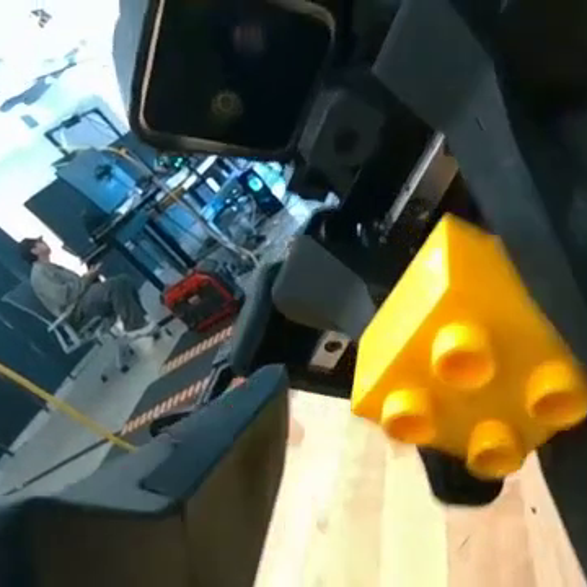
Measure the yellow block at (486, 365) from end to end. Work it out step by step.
Real size ≈ 3.4 cm
Edges: (386, 299), (575, 425)
Size in pixels = √((575 - 386)² + (425 - 299)²) = 227 px
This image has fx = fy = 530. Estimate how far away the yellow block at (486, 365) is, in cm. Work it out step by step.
Depth = focal length · real size / size in pixels = 530 · 3.4 / 227 = 7.9 cm
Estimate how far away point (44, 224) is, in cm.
388.6
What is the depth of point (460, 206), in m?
0.145
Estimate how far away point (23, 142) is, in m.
4.163
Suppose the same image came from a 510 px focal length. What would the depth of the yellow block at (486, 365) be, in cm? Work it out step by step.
Depth = focal length · real size / size in pixels = 510 · 3.4 / 227 = 7.6 cm
